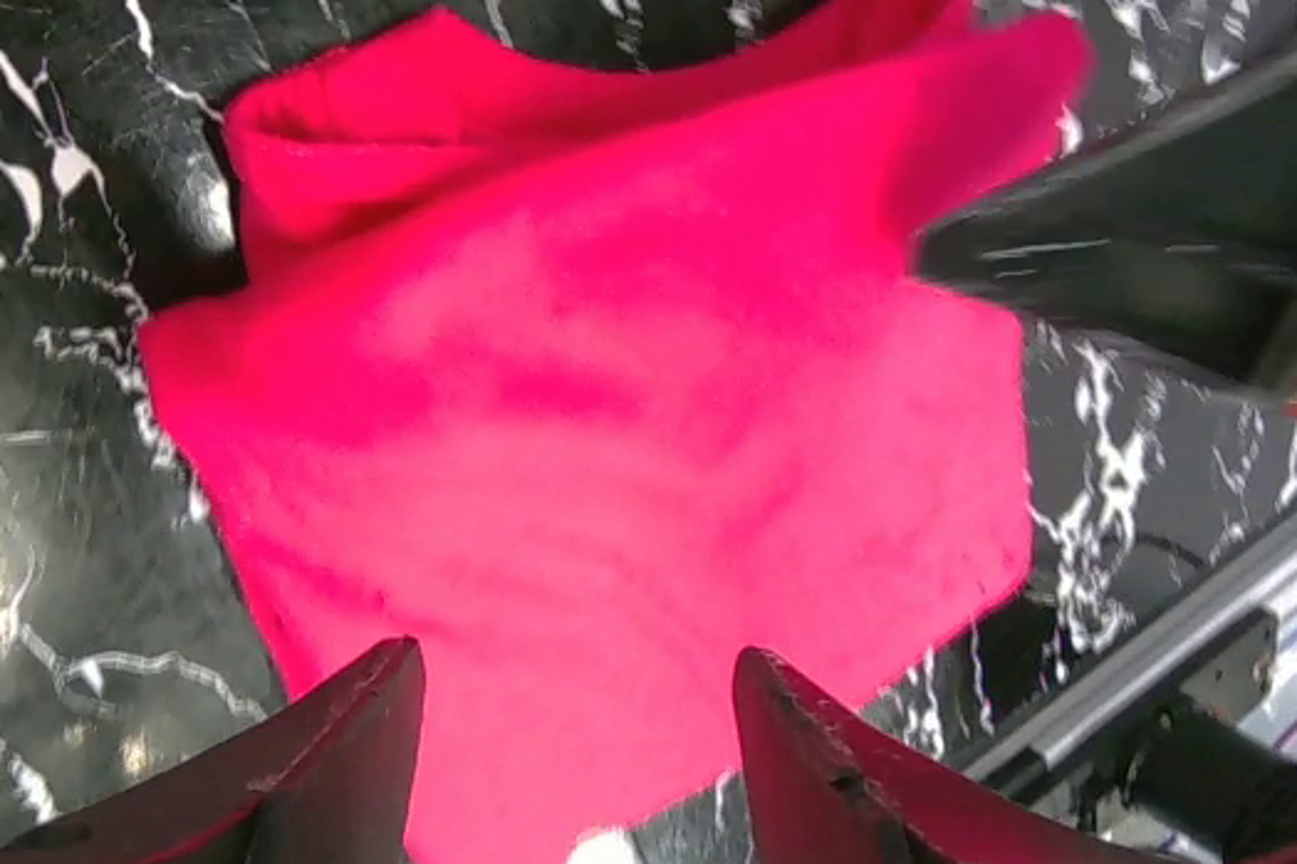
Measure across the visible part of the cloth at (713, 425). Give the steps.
Physical size: about 22.0 cm
Edge pixels: (540, 60), (843, 697)
Apparent size = sqrt((843 - 540)^2 + (697 - 60)^2) = 705 px
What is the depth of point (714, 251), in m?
0.23
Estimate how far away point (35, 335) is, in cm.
21.4
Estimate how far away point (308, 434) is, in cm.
20.5
